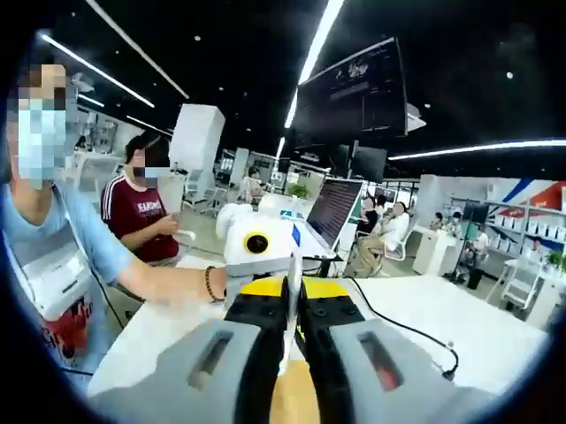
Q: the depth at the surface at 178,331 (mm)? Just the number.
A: 234
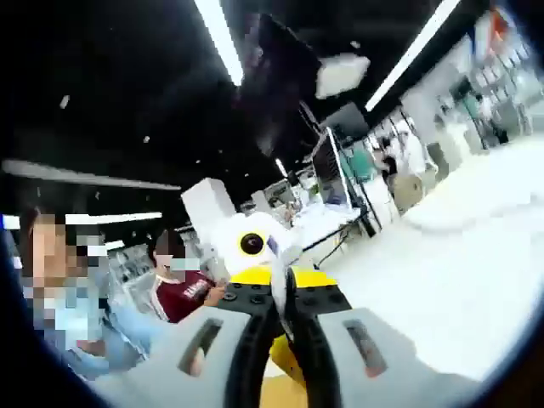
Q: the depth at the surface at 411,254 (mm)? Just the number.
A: 295
